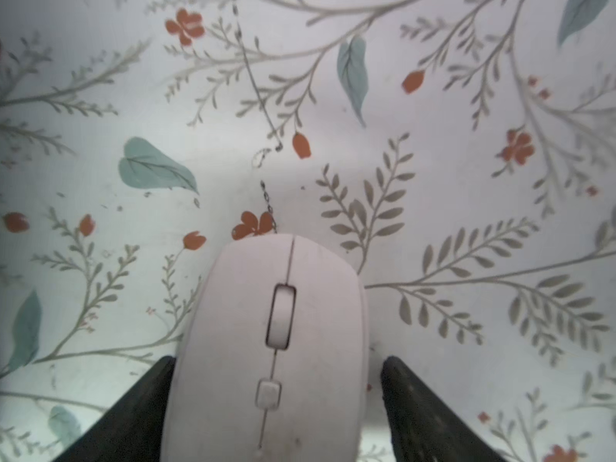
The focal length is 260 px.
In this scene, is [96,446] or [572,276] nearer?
[96,446]

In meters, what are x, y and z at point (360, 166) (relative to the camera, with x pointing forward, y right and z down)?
(0.104, 0.020, -0.024)

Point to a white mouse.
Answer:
[274,340]

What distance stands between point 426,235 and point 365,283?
0.03 meters

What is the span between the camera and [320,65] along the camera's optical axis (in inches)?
4.06

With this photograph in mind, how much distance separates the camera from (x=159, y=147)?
9.5cm

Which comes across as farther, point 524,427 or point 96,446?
point 524,427

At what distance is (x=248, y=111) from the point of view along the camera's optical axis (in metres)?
0.10

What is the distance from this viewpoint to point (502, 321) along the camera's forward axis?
0.11m

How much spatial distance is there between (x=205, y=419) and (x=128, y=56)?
0.12m

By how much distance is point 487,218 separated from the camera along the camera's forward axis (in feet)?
0.36

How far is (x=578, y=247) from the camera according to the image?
0.11 m

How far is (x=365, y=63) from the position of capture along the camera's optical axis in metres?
0.10

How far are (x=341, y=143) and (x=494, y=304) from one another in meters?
0.08

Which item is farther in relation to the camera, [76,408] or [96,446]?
[76,408]

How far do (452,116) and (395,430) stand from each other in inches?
4.45

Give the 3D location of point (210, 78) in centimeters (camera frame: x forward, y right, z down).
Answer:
(9.8, -3.9, -5.6)

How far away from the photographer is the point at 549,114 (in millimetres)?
113
